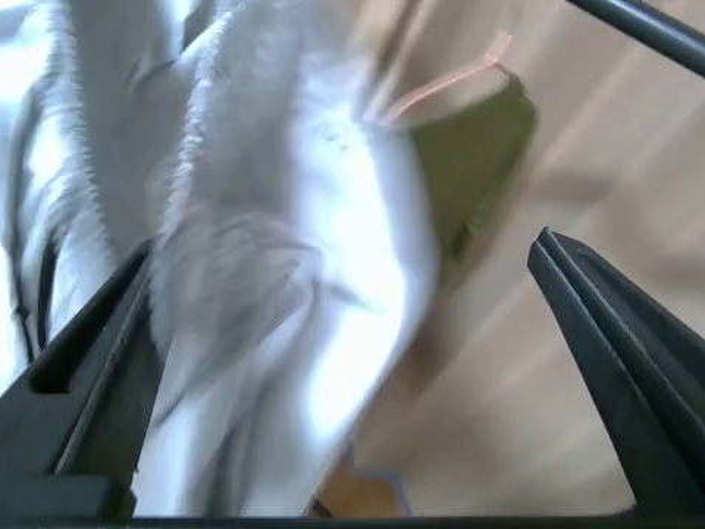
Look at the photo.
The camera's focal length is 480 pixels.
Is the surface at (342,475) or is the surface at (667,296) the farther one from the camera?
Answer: The surface at (342,475) is deeper.
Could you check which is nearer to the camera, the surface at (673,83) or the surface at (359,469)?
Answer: The surface at (673,83), it seems.
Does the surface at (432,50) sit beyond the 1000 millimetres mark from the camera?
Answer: No.
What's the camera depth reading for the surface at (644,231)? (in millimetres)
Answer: Depth: 676 millimetres.
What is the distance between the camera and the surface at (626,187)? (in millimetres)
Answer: Close to 663 millimetres.
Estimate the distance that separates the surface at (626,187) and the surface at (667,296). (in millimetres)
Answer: Looks like 172 millimetres.
